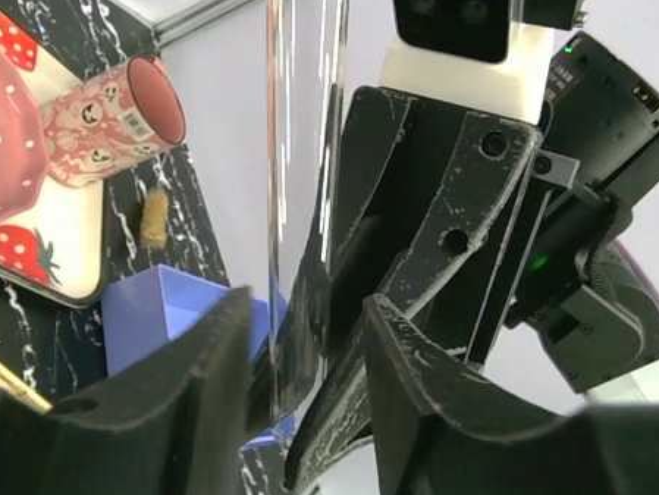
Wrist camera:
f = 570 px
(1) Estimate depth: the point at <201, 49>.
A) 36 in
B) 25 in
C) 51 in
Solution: A)
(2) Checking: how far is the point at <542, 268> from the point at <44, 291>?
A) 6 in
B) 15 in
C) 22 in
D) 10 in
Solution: B)
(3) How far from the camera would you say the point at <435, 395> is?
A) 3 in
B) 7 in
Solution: A)
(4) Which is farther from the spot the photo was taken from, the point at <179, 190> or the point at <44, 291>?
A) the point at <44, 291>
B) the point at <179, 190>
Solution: B)
